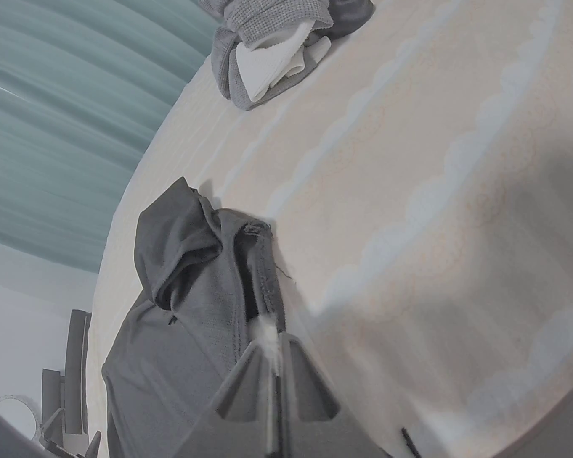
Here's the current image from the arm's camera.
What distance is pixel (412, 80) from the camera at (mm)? 107mm, roughly.
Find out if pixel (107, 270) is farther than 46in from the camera No.
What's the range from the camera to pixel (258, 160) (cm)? Roughly 19cm.
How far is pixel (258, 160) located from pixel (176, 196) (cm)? ~8cm
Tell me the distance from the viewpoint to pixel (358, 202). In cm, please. Looks like 11cm.
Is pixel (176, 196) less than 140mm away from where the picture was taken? No.
